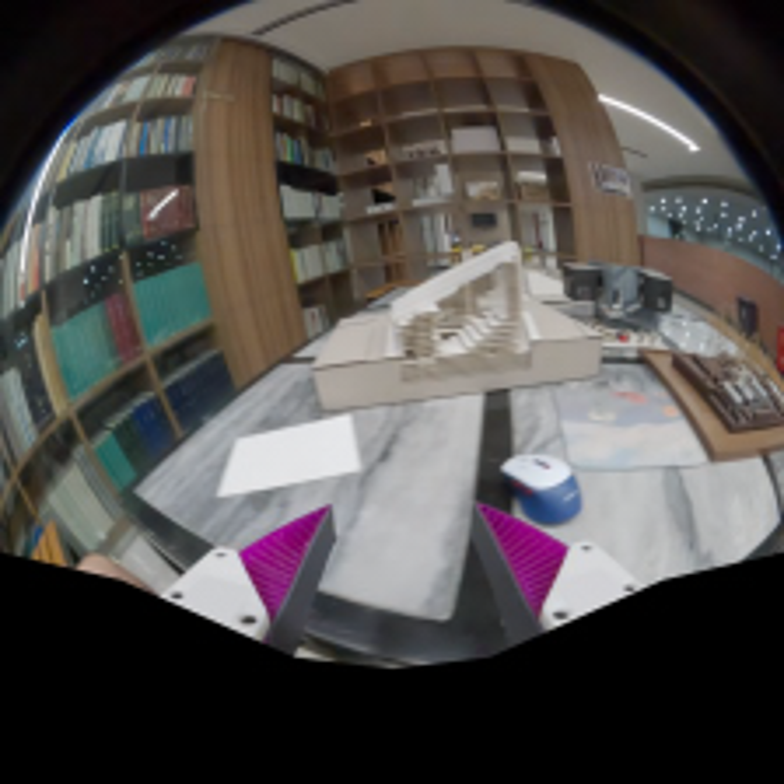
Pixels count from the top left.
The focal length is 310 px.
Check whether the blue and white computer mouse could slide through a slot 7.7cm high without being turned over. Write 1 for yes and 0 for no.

1

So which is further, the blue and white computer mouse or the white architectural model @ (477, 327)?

the white architectural model

